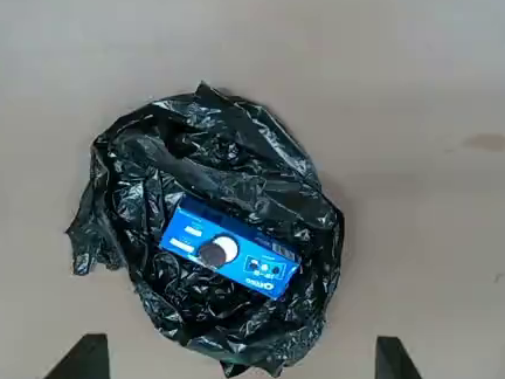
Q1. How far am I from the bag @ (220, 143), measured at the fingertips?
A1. about 38 centimeters

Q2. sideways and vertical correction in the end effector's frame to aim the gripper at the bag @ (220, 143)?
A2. left 5 centimeters, up 6 centimeters

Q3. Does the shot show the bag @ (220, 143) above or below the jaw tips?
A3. above

